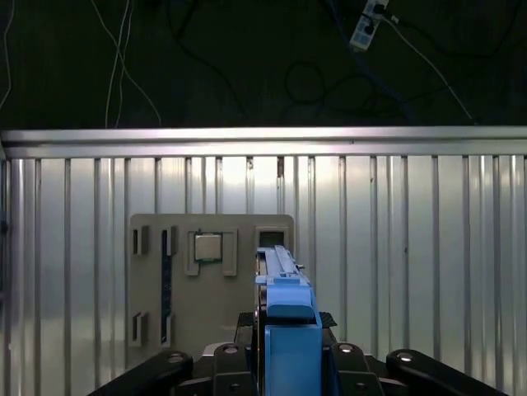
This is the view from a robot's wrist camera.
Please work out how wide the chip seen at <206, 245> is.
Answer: approximately 33 mm
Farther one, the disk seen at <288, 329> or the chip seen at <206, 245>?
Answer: the chip
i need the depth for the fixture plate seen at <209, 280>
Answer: approximately 413 mm
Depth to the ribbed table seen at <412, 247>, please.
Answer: approximately 421 mm
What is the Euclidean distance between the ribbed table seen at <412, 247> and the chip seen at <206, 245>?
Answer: approximately 264 mm
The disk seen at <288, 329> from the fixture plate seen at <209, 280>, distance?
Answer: approximately 306 mm
